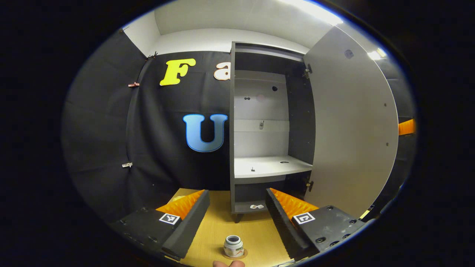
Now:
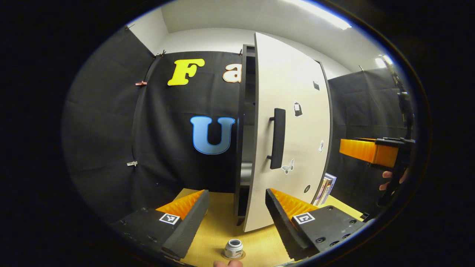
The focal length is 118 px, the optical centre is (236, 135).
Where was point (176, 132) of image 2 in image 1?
[169, 132]
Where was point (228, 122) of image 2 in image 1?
[220, 119]
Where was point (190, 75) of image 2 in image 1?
[182, 74]
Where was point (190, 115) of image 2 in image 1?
[183, 114]
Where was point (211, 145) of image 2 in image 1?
[205, 143]
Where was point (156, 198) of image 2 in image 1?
[153, 199]
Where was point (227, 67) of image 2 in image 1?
[217, 66]
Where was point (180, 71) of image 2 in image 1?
[172, 71]
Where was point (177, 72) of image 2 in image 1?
[169, 73]
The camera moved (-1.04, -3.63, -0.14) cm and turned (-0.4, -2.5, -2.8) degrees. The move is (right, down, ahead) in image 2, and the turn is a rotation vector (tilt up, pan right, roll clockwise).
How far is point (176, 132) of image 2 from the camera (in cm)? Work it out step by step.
In image 1: (169, 132)
Lens distortion: too large to triangulate
Depth by eye ~ 82.8 cm
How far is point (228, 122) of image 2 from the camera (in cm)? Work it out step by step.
In image 1: (220, 119)
Lens distortion: small
Without the rotation = (220, 119) rotated by (0.4, 2.5, 2.8) degrees = (226, 118)
Disparity in y = 118 - 122 = -4 px, too small to triangulate
Depth by eye ~ 87.0 cm
